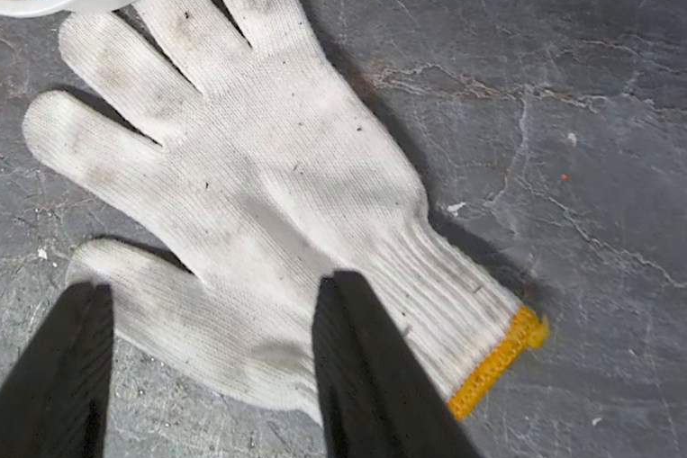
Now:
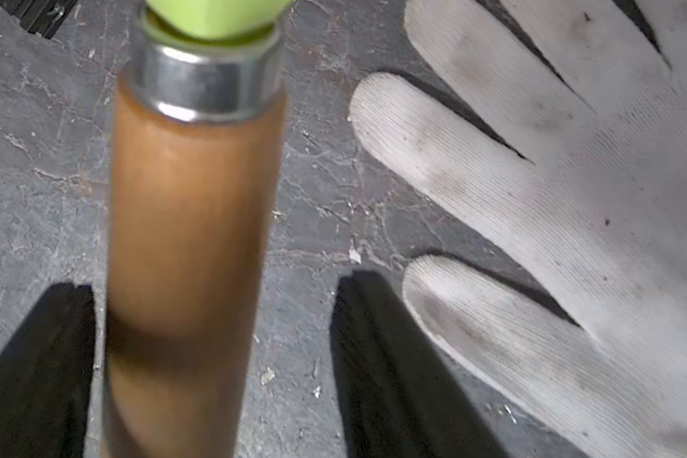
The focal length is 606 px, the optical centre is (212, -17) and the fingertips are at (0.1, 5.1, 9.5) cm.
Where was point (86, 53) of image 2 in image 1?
out of view
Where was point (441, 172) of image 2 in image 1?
[95, 167]
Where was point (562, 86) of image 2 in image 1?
[177, 77]
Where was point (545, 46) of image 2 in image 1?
[165, 44]
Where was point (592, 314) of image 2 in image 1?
[200, 262]
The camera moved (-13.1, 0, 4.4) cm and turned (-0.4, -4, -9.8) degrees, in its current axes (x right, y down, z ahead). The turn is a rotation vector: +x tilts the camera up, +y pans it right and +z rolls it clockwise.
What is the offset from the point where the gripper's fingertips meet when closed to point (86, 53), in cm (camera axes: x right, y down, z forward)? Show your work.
Same point in image 1: out of view, so can't triangulate
Estimated depth ≈ 29.2 cm
Right of the camera ≈ -6.1 cm
Down from the camera ≈ 3.1 cm
Offset = (right, down, depth) − fingertips = (-6.1, 3.1, 29.2) − (0.1, 5.1, 9.5) = (-6.2, -2.0, 19.7) cm
Is that point where the fingertips would close? no
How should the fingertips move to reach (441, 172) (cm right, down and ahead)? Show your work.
Same point in image 1: (95, 167)
Lens distortion: small
Without the rotation = (95, 167) rotated by (0.4, 4, 9.8) degrees = (110, 141)
Disparity in x = 110 − 441 = -331 px
Pixels from centre = 110 − 212 = -102 px
Depth = (focal length × move right − pixels from centre × move ahead) / disparity = (606 × (-13.1) − (-102) × 4.4) / (-331) = (-7938.6 − (-448.8)) / (-331) = -7489.8 / (-331) = 22.6 cm
Right of the camera ≈ 8.6 cm
Down from the camera ≈ 6.6 cm
Offset = (right, down, depth) − fingertips = (8.6, 6.6, 22.6) − (0.1, 5.1, 9.5) = (8.5, 1.5, 13.1) cm
Is that point where the fingertips would close? no
